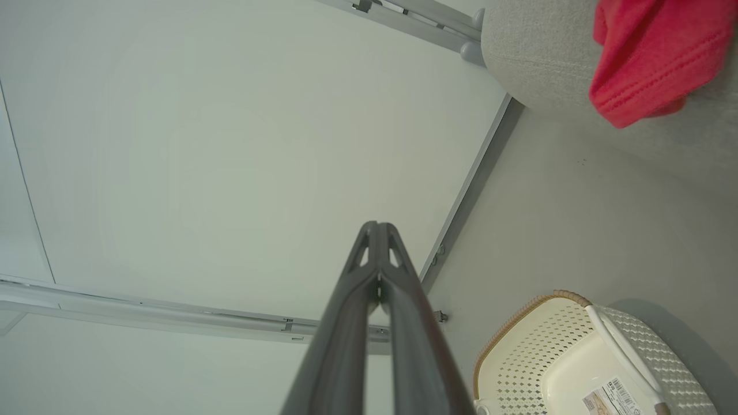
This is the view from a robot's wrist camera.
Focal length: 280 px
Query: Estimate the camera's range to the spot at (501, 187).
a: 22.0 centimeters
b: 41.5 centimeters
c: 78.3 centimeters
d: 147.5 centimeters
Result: c
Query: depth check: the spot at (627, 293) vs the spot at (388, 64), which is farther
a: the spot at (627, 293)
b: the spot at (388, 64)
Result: b
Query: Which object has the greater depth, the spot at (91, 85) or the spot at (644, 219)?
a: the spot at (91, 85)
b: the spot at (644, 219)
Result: a
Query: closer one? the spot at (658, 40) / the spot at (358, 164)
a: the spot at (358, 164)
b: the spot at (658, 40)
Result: b
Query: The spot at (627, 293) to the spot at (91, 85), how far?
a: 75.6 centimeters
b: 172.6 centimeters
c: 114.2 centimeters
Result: c
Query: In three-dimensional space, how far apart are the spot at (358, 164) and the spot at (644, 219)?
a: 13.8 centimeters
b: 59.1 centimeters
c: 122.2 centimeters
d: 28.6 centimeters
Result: b
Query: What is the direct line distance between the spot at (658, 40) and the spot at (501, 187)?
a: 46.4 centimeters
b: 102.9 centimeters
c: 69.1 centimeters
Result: c
